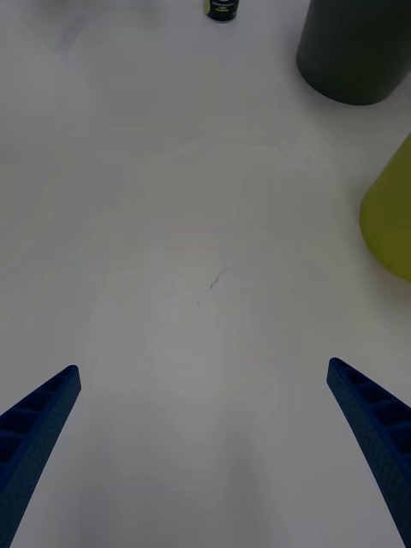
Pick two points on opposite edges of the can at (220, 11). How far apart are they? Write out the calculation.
True span: about 4.8 cm
Endpoints: (205, 11), (236, 11)
Apparent span = 236 - 205 = 31 px
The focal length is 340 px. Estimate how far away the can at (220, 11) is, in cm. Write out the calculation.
Distance = focal length * true span / apparent span = 340 * 4.8 / 31 = 52.6 cm
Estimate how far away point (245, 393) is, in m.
0.32
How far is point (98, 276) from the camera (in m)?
0.34
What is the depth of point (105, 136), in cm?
41.1
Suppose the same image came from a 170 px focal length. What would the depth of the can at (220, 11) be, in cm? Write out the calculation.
Distance = focal length * true span / apparent span = 170 * 4.8 / 31 = 26.3 cm
